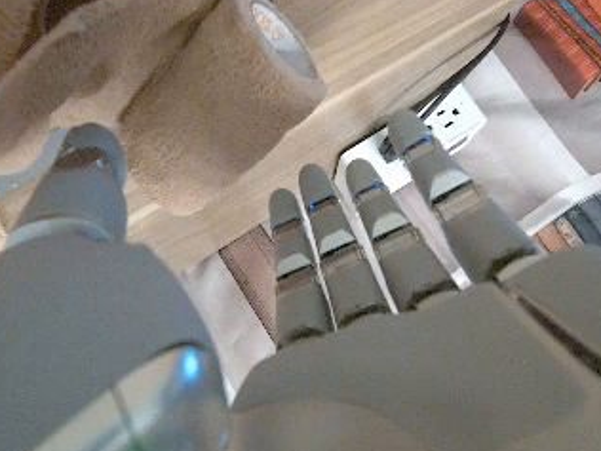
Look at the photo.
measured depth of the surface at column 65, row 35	104 mm
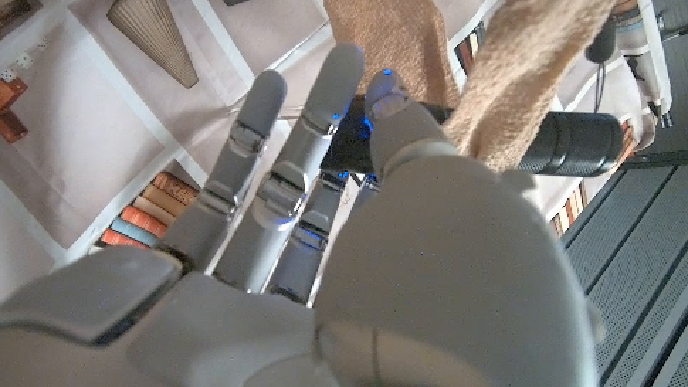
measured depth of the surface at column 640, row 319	1264 mm
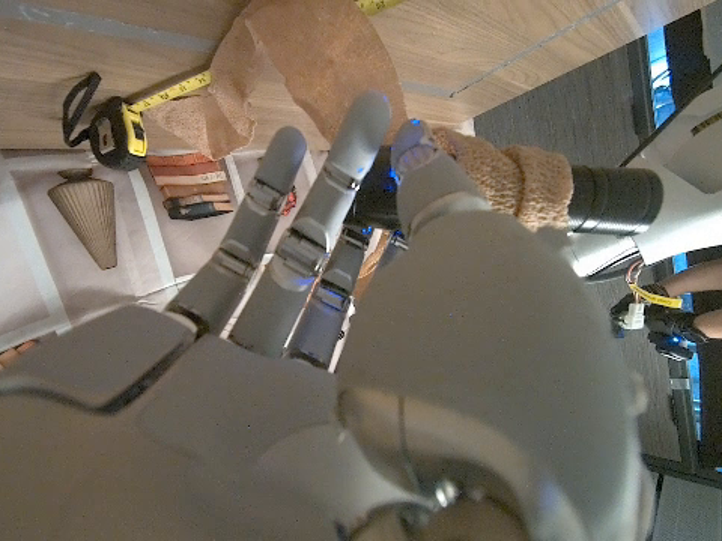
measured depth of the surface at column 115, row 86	343 mm
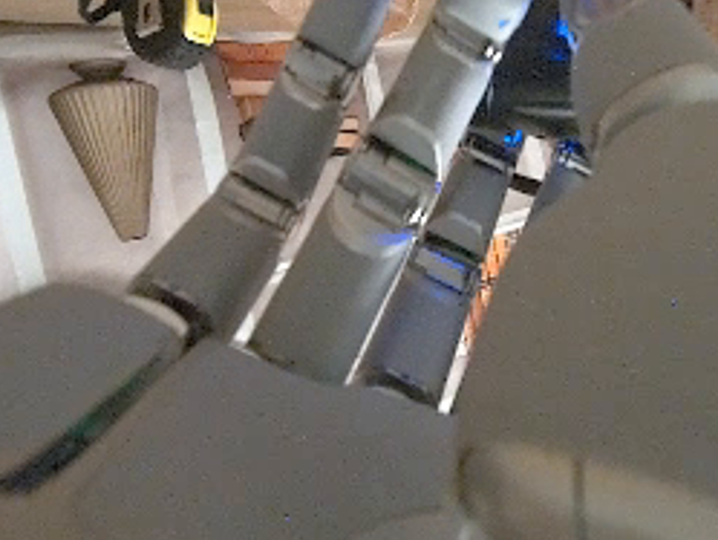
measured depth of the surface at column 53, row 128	527 mm
